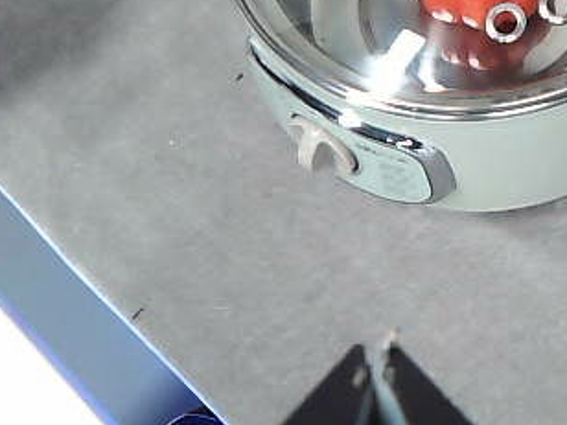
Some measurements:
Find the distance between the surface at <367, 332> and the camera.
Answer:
I'd say 455 millimeters.
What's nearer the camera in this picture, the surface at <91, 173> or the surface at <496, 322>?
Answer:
Should be the surface at <496, 322>.
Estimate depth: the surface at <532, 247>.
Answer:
It's about 445 millimeters away.
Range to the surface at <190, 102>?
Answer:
Estimated at 533 millimeters.
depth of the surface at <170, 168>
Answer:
Roughly 521 millimeters from the viewpoint.
